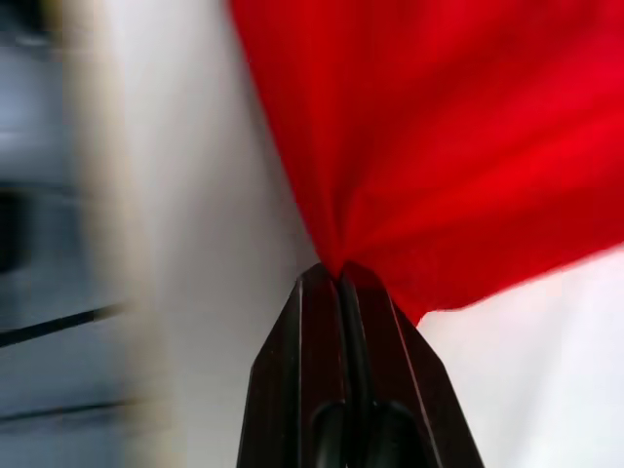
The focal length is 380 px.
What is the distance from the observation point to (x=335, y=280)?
8.1cm

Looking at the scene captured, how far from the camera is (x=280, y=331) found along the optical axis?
68 mm

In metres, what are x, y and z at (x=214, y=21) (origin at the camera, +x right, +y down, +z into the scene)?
(-0.028, -0.059, 0.107)

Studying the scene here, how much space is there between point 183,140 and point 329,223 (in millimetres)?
47

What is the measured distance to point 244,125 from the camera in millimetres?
107

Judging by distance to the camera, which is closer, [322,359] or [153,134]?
[322,359]

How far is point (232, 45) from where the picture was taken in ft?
0.351

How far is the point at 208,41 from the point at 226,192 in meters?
0.043

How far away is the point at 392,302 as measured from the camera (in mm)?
73

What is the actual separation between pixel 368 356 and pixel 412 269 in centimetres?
4.9

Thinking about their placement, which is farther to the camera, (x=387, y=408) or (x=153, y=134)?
(x=153, y=134)

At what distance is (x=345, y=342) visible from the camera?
6.6 cm

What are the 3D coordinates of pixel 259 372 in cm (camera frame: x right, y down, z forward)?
(-0.9, 2.3, 6.3)

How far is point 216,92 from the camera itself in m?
0.107

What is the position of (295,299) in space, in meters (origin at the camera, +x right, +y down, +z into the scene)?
(-0.003, 0.013, 0.072)

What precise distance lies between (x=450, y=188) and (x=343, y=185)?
0.032 meters

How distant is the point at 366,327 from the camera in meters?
0.064

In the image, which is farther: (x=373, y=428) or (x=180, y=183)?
(x=180, y=183)

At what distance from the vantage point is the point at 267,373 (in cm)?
6.2
